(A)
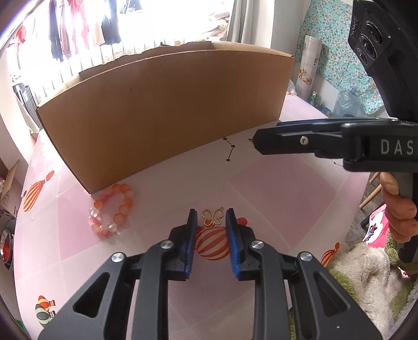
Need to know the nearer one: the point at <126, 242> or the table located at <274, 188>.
The point at <126, 242>
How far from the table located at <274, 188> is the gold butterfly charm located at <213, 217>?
7.1 centimeters
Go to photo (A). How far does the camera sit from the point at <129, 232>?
12.6 centimeters
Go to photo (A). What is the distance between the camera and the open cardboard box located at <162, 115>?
13.8 centimeters
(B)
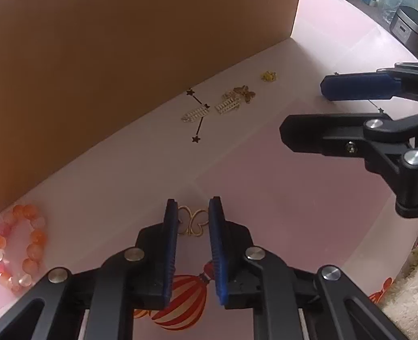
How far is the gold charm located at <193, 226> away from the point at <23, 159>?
10.4 centimeters
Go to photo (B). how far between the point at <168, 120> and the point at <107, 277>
11.1 centimeters
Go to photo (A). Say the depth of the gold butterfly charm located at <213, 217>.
13.9 centimeters
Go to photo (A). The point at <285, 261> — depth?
6.8 centimeters
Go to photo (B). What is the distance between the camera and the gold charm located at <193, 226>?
12.7 centimeters
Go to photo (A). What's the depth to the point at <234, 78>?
14.8 centimeters
